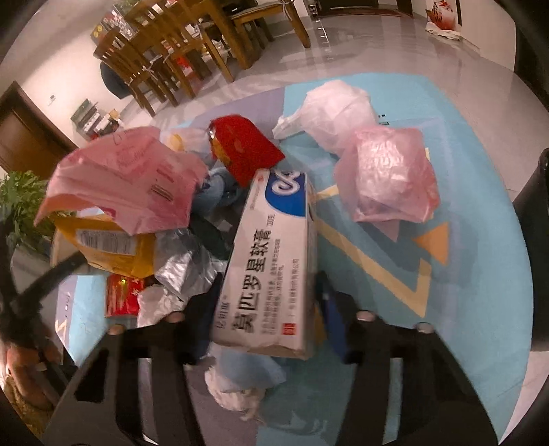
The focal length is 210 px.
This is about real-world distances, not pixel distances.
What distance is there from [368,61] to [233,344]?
1.30 metres

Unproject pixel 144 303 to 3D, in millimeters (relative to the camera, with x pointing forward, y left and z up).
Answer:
(141, 106, -66)

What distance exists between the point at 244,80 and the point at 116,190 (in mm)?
1374

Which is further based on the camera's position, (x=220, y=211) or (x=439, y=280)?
(x=220, y=211)

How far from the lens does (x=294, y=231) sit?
0.375 feet

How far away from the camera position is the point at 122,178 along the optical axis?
73 millimetres

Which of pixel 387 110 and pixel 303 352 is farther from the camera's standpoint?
pixel 387 110

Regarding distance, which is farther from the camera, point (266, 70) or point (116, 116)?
point (116, 116)

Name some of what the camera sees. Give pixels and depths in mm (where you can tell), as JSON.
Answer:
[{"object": "pink plastic bag", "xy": [387, 175], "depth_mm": 100}, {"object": "black bin", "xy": [535, 246]}, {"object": "white plastic bag", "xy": [336, 109], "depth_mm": 134}, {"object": "pink wrapper", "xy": [126, 181], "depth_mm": 74}, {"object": "red packet", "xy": [244, 151], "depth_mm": 173}, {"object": "red box", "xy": [120, 295], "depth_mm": 174}]

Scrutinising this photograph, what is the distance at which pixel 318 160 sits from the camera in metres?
0.19

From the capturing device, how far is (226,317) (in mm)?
84

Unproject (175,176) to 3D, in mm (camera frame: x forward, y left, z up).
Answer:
(102, 52, 25)

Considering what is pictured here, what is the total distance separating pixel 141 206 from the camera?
0.265ft

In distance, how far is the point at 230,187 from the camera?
169 millimetres

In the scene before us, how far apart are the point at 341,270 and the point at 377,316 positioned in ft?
0.22

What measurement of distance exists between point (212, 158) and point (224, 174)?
0.070ft

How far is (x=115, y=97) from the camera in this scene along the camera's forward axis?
6.450 ft

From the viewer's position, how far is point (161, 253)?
114 mm
